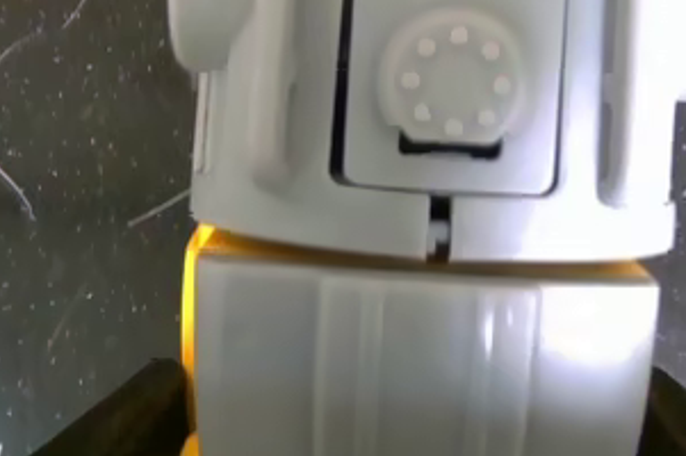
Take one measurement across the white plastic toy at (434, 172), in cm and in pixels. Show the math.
Actual size ≈ 4.7 cm
Endpoints: (194, 172), (668, 172)
Apparent size = 668 - 194 = 474 px
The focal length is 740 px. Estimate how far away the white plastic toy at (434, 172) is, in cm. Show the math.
Distance from the camera = focal length × actual size / apparent size = 740 × 4.7 / 474 = 7.3 cm
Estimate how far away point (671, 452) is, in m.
0.073
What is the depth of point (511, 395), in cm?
7.2
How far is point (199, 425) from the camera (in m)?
0.076
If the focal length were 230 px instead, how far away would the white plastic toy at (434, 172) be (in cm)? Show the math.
Distance from the camera = focal length × actual size / apparent size = 230 × 4.7 / 474 = 2.3 cm
